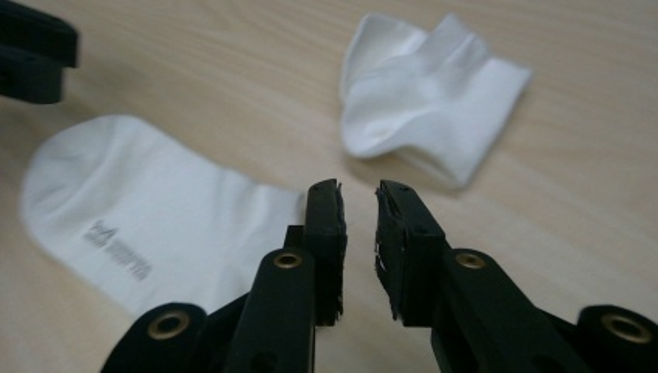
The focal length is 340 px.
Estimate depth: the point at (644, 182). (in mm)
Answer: The point at (644, 182) sits about 155 mm away.
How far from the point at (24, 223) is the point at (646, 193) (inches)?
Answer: Looks like 12.2 in.
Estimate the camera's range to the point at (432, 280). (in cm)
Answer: 7.4 cm, roughly.
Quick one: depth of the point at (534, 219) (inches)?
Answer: That's 6.0 in.
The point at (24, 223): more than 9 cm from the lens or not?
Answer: Yes
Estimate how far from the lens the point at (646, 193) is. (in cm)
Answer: It's about 15.2 cm away.
